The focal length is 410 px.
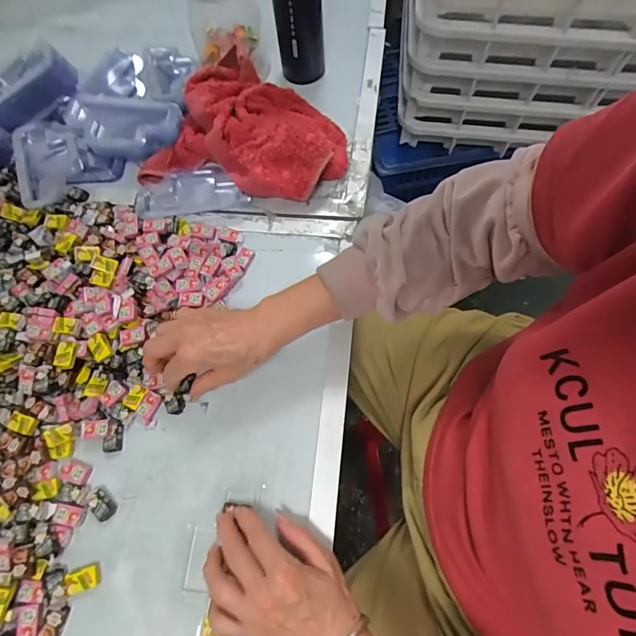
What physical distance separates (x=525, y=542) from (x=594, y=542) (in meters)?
0.053

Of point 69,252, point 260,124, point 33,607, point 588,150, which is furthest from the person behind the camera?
point 260,124

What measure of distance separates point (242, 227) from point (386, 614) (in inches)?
17.91

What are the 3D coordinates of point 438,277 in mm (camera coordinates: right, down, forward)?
(110, -37, 375)

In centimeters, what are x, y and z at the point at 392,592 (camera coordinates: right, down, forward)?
(7.8, 28.9, 43.1)

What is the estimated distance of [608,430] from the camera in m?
0.213

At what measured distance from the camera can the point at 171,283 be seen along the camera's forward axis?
0.466 meters

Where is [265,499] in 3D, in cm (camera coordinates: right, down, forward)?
(-5.0, 17.1, 38.7)

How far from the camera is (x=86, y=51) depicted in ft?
2.285

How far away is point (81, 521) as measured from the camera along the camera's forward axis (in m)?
0.386

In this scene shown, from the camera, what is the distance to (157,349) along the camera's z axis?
39.1 cm

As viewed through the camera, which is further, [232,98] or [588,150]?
[232,98]

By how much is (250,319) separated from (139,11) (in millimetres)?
748

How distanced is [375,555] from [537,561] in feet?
0.945

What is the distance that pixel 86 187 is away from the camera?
0.540 metres

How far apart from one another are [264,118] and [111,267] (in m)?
0.268

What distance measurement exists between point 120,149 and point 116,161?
0.026 m

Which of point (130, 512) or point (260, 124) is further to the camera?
point (260, 124)

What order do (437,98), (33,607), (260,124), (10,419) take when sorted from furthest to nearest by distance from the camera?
(437,98) → (260,124) → (10,419) → (33,607)

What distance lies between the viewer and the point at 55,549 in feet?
1.214

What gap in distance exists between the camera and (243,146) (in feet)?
1.652

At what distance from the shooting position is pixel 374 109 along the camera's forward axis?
1.866ft

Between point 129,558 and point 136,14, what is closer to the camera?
point 129,558
